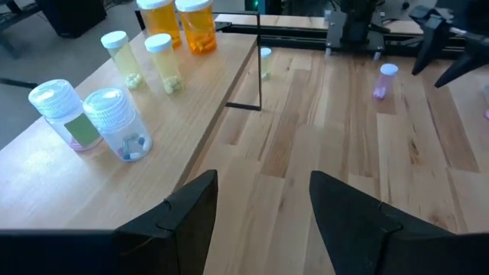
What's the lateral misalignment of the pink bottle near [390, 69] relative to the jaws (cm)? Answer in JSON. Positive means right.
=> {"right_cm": 23.8}
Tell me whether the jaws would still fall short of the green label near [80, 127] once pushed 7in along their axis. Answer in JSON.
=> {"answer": false}
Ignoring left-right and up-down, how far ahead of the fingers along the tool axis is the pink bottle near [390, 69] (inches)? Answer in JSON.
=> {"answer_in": 13.6}
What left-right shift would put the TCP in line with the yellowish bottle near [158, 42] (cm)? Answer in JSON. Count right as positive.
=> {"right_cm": -9.8}
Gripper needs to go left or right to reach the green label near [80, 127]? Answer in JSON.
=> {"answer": "left"}
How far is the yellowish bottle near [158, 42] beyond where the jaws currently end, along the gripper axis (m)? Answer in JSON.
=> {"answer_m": 0.167}
